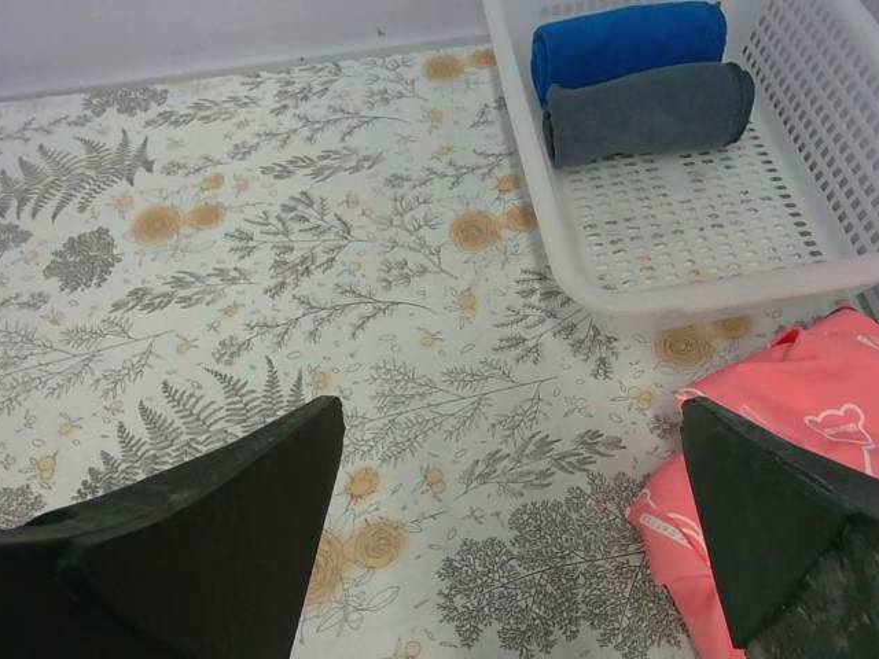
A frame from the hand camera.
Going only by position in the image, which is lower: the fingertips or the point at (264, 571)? The point at (264, 571) is lower in the image.
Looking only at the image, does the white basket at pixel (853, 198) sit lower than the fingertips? No.
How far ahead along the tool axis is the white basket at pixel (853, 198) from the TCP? 0.270 m along the approach axis.
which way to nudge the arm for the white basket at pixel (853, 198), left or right right
